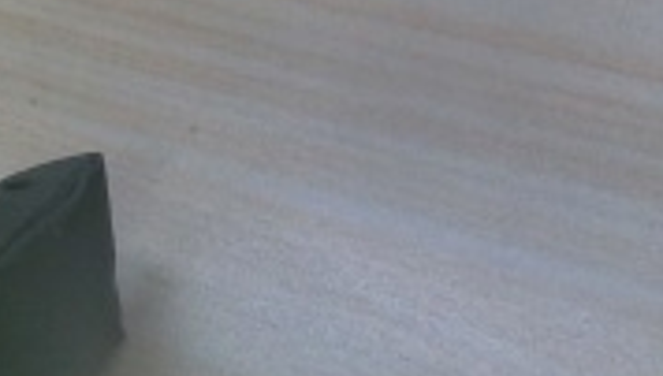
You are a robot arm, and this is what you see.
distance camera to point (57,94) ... 0.120 m
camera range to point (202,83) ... 0.119 m
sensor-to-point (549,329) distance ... 0.101 m
